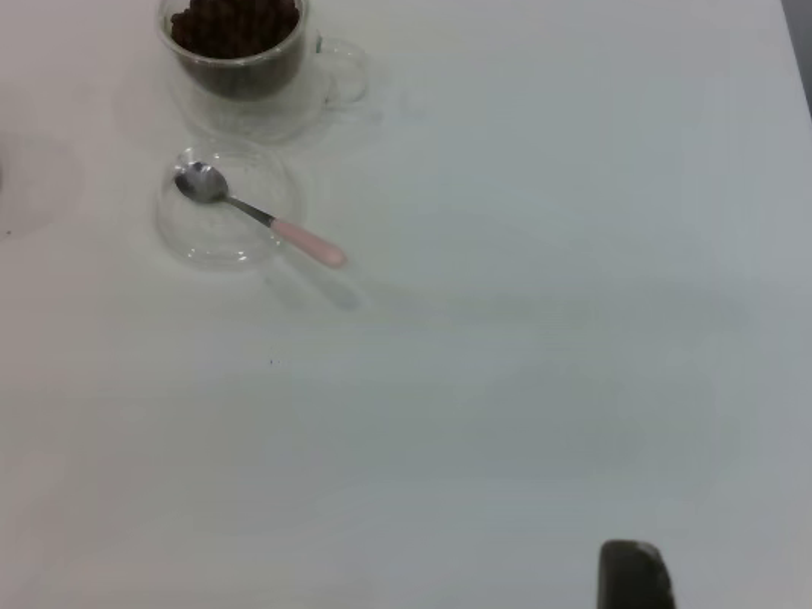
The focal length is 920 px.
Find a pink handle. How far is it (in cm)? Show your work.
Pixel: (312, 245)
Endpoints: (272, 223), (344, 263)
Apparent span = sqrt((344 - 272)**2 + (263 - 223)**2) = 82 px
Actual span ~ 5.0 cm
Distance from the camera = focal length * actual span / apparent span = 920 * 5.0 / 82 = 56.1 cm
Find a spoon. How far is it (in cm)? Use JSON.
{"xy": [201, 181], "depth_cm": 56.0}
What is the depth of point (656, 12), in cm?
64.9
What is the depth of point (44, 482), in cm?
47.4
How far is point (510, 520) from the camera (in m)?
0.473
